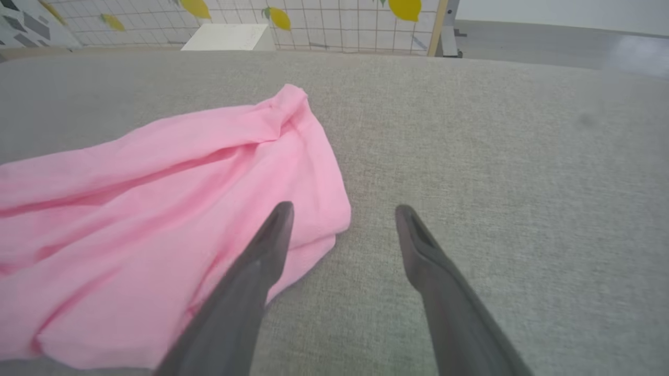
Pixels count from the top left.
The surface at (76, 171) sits 0.18 meters from the camera.
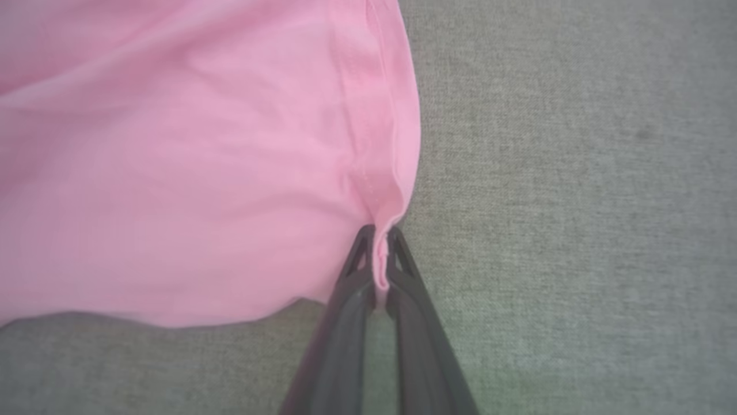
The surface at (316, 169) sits 0.11 meters from the camera.
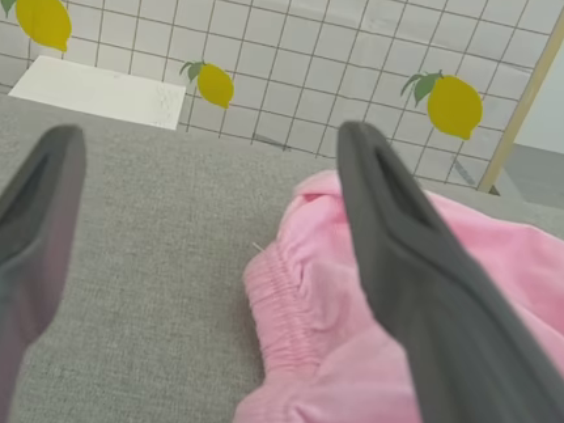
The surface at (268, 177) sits 0.38 meters from the camera.
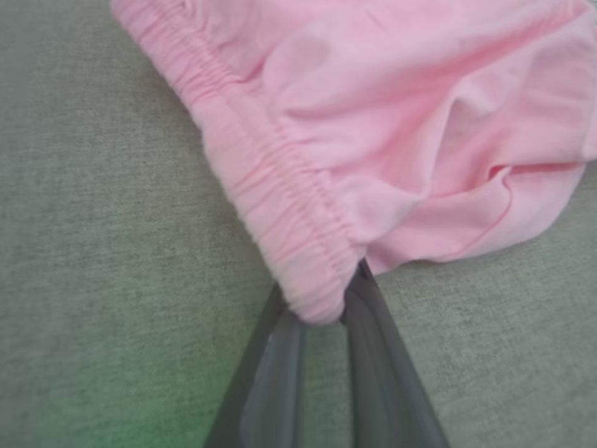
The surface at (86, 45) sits 0.13 meters from the camera.
